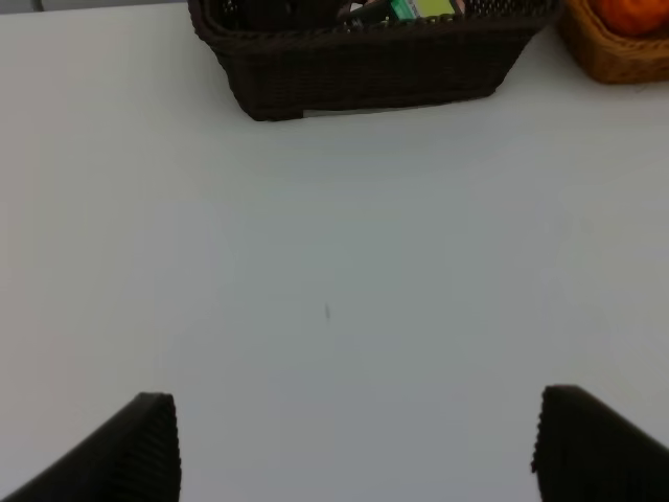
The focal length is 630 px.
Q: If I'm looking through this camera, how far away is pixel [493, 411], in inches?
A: I'd estimate 16.4 in.
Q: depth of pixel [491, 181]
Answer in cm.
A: Close to 53.6 cm.
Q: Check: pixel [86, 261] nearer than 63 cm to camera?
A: yep
